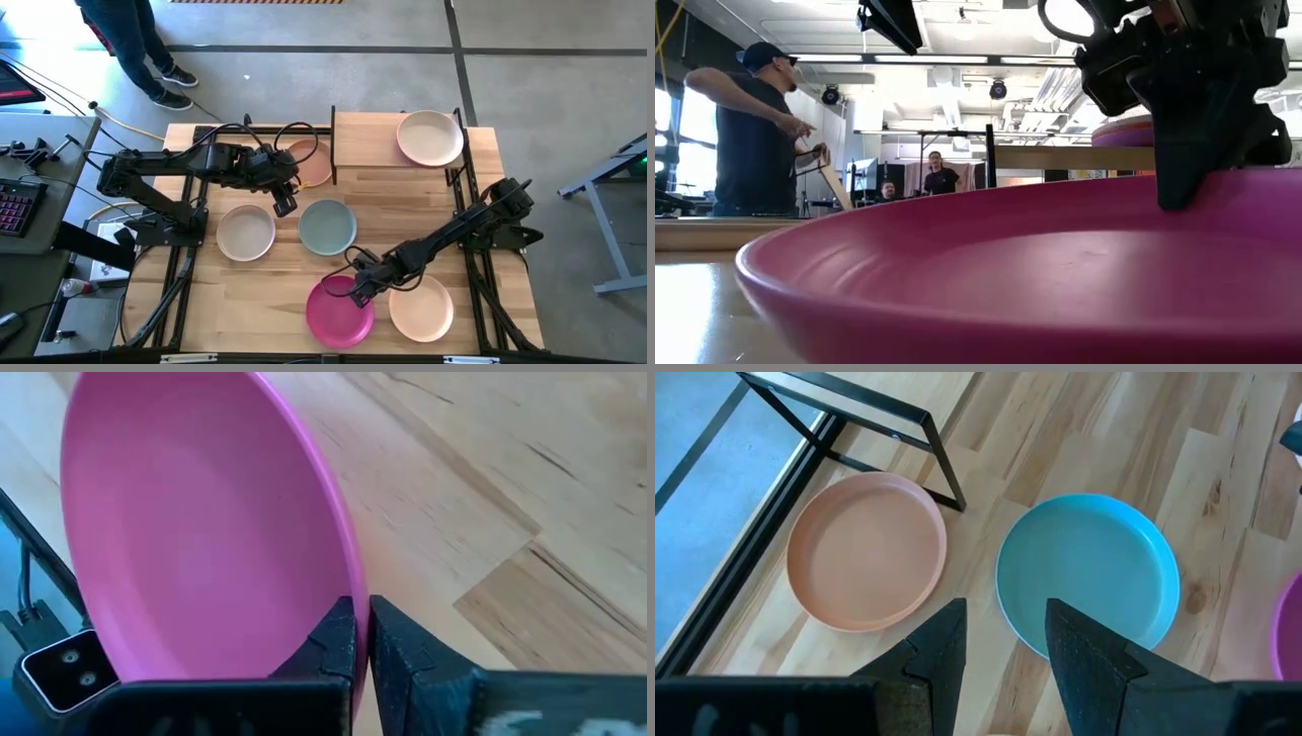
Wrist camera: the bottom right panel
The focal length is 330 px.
<question>If I'm looking through this camera, how far away is the peach plate @ column 865, row 551? No need to be exact. Don't use digits.</question>
<answer>thirty-nine centimetres</answer>
<question>does the tool need to go right to center on the peach plate @ column 865, row 551
Answer yes or no.</question>
<answer>no</answer>
